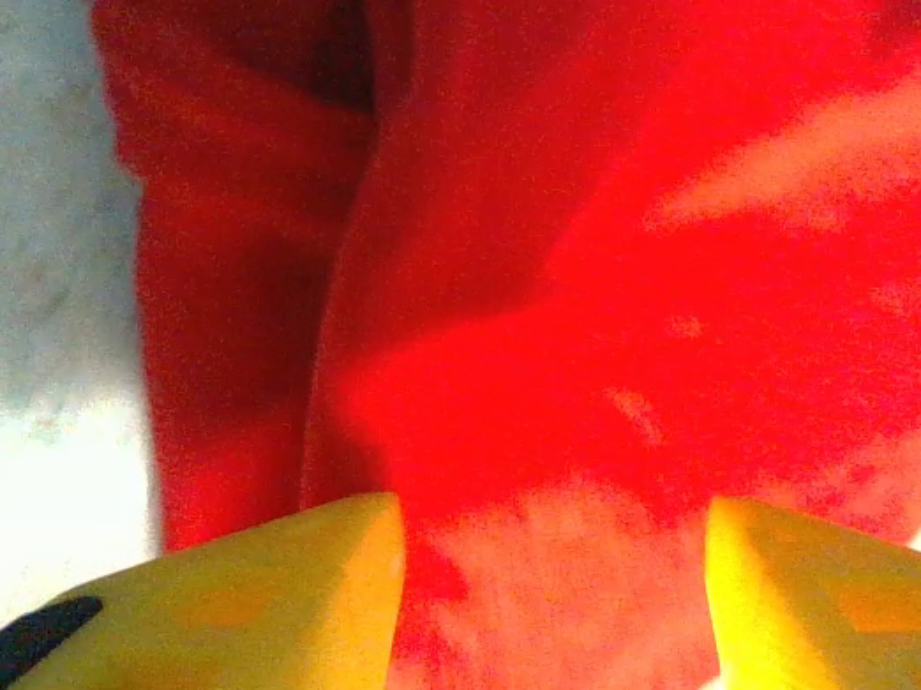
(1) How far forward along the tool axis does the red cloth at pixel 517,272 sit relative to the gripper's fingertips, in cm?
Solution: Estimated 4.8 centimetres.
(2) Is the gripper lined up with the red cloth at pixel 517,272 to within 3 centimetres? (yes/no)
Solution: yes
